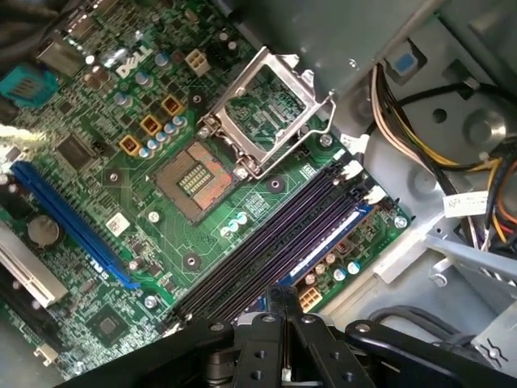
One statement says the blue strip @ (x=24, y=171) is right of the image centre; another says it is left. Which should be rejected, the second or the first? the first
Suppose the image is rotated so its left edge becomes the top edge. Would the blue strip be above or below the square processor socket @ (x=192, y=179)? above
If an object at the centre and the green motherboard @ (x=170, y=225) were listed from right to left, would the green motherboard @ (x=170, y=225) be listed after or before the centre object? after
